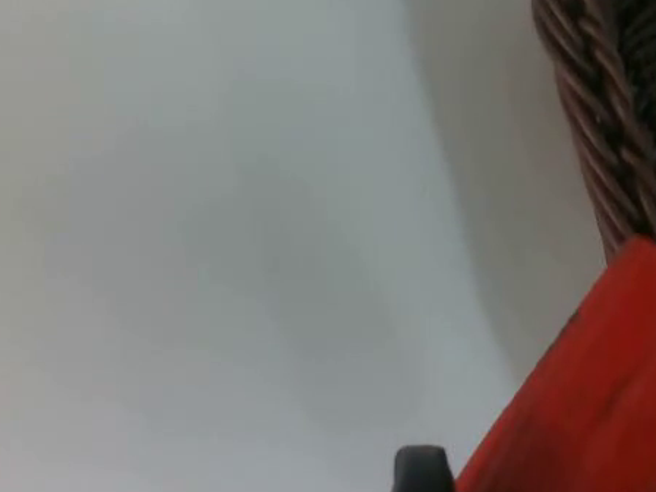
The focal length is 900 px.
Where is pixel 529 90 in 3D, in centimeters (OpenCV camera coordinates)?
(6.3, -4.9, 28.3)

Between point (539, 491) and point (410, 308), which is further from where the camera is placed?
point (410, 308)

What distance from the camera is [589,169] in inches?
8.66

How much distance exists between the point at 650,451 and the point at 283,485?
194 mm

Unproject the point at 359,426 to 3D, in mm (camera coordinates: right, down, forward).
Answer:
(10, 55, 271)

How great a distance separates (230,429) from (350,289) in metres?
0.06

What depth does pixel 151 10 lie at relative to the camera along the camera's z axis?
282mm

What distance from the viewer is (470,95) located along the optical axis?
0.28m

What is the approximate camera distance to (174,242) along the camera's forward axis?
10.85 inches

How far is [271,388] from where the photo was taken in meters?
0.27

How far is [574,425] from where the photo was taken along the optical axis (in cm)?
10.4

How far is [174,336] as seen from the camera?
273 mm

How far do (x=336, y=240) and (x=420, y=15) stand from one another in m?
0.08

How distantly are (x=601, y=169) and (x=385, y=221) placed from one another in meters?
0.08

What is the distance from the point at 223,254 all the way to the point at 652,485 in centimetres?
20.2

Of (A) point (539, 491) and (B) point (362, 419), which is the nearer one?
(A) point (539, 491)

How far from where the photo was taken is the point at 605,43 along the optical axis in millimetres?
218

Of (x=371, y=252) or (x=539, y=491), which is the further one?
(x=371, y=252)

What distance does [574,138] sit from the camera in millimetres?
223

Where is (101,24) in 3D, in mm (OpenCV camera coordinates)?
(-69, -68, 282)

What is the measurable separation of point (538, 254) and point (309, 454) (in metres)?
0.09
